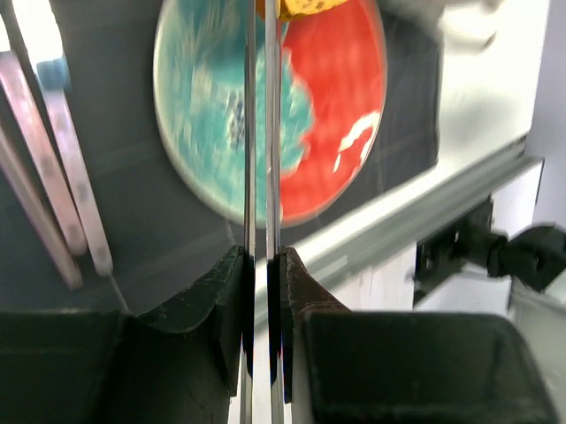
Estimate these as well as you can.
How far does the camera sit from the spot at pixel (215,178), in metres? 0.256 m
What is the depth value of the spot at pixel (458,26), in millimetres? 306 mm
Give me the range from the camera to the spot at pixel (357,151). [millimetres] 336 mm
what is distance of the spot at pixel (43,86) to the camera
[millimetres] 197 mm
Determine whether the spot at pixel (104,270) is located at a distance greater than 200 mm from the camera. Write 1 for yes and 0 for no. 1
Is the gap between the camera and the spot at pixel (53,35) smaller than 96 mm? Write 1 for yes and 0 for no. 0
